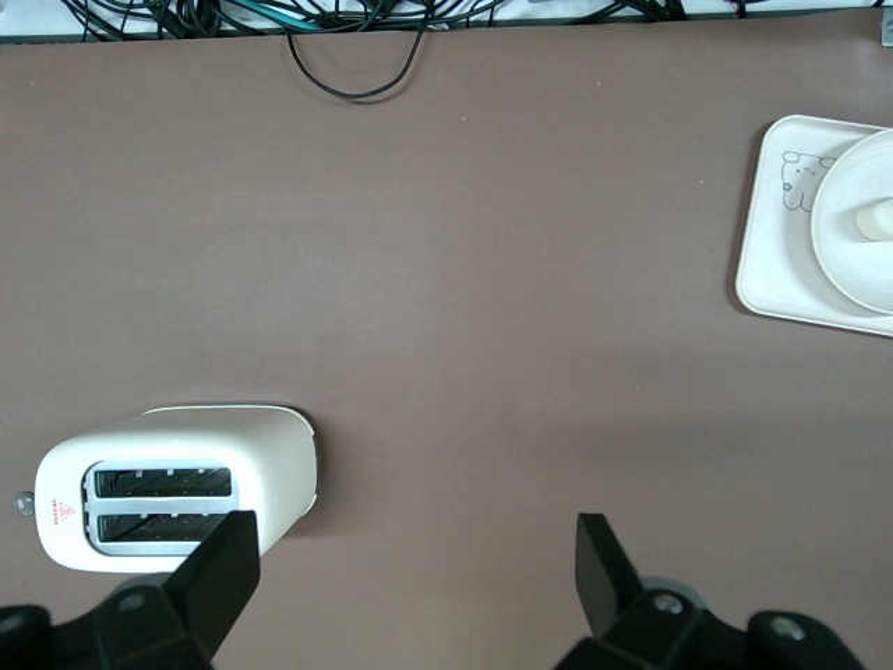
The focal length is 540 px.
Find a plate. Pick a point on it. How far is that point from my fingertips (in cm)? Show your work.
Where the fingertips would meet: at (416, 545), depth ≈ 16.4 cm
Plate: at (857, 264), depth ≈ 59.1 cm
Forward = object depth − fingertip depth = 59.1 − 16.4 = 42.7 cm
Right of the fingertips ≈ 45.9 cm
Down from the fingertips ≈ -14.7 cm
Distance = √(forward² + right² + down²) = √(42.7² + 45.9² + (-14.7)²) = 64.4 cm
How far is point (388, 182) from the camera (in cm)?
61.8
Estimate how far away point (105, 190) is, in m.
0.633
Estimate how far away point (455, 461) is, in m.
0.624
